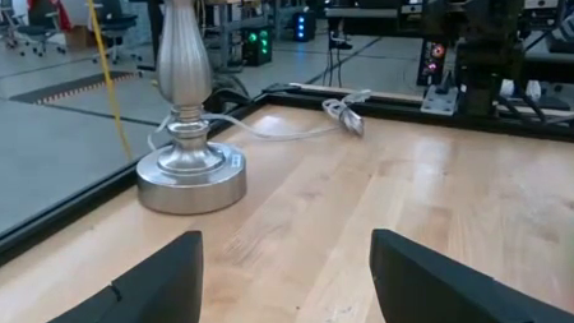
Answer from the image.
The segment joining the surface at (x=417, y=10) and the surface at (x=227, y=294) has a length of 439 mm.
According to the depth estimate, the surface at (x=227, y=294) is 330 mm from the camera.
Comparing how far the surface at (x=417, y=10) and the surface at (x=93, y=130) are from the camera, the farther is the surface at (x=93, y=130).
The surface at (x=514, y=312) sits 66 mm from the camera.
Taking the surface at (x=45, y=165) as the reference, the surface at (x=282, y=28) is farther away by 3518 mm.
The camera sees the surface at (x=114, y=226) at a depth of 411 mm.
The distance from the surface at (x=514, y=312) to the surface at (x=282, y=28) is 6248 mm.
